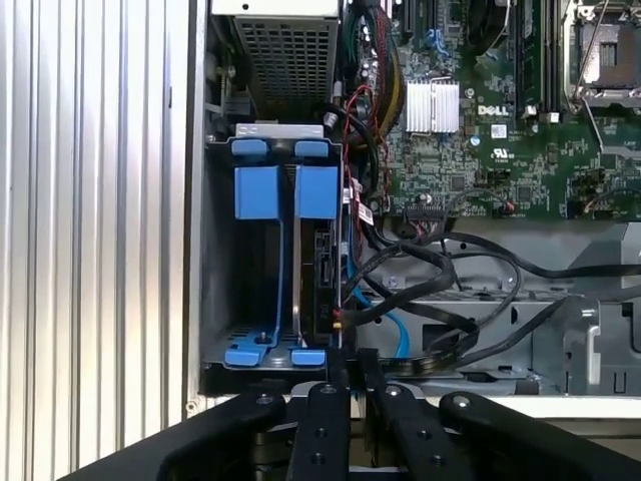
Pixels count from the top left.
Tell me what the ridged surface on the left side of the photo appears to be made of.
It appears to be made of bare, silvery metal, probably aluminium.
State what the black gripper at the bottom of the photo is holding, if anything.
Nothing that can be seen
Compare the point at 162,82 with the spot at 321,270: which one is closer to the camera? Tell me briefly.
The spot at 321,270 is the nearer one.
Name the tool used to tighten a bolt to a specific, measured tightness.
A torque wrench
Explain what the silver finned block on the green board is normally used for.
It is a heatsink, used to draw heat away from a chip and keep it cool.
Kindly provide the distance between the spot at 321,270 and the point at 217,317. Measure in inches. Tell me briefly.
Approximately 2.9 inches.
